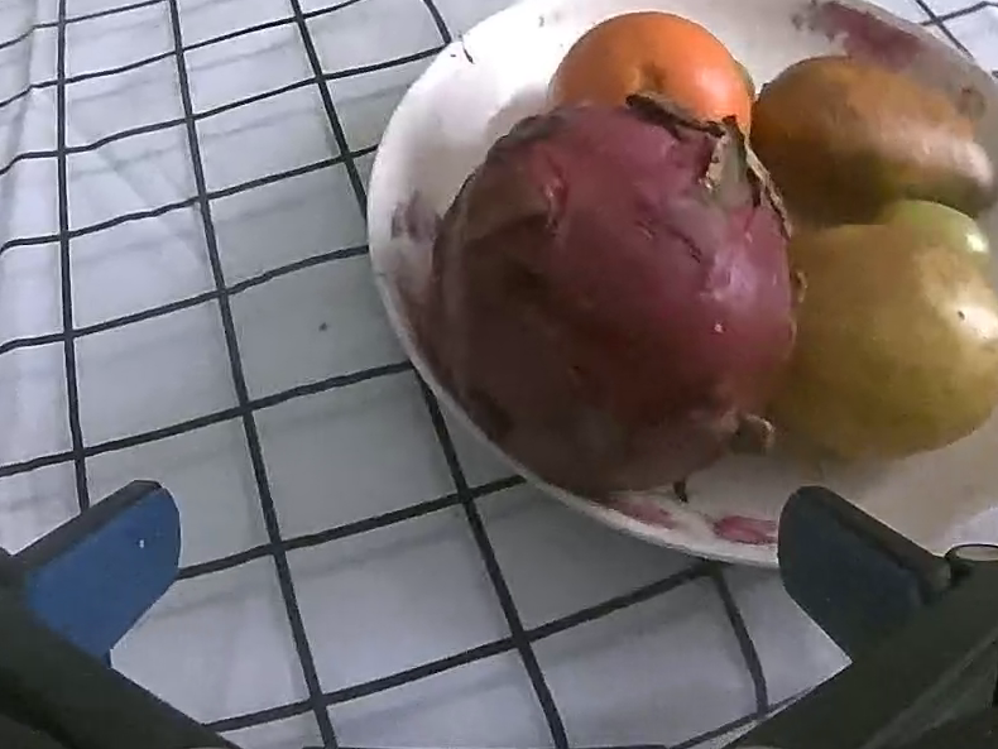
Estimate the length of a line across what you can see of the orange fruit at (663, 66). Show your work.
Real span ≈ 4.6 cm
Edge pixels: (564, 54), (746, 76)
Apparent span = √((746 - 564)² + (76 - 54)²) = 183 px
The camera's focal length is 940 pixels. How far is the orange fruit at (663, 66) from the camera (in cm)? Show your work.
Distance = focal length · real span / apparent span = 940 · 4.6 / 183 = 23.6 cm
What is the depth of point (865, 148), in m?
0.236
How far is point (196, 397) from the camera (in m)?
0.238
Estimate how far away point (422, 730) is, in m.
0.184
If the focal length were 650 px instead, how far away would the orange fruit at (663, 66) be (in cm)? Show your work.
Distance = focal length · real span / apparent span = 650 · 4.6 / 183 = 16.3 cm
